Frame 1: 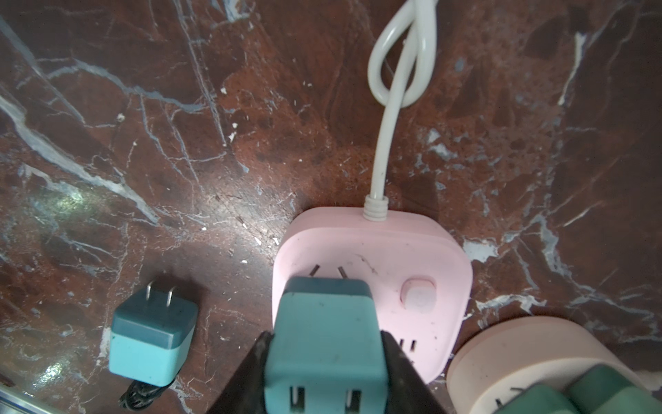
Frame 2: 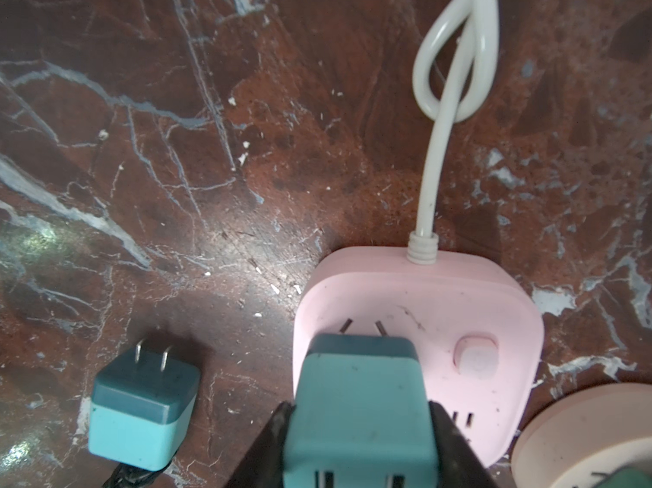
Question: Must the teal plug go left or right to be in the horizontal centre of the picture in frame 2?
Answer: Right.

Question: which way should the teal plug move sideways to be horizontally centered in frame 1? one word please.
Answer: Right.

